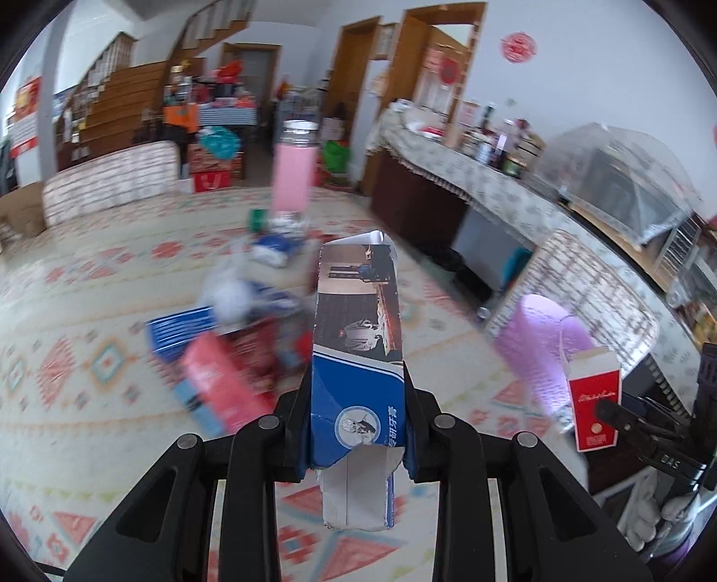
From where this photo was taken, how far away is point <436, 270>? 150.1 cm
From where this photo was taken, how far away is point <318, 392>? 8.6 cm
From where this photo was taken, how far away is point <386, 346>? 9.4 cm
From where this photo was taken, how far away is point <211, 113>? 194.9 cm
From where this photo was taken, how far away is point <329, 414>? 8.3 cm
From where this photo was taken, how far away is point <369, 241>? 12.8 cm
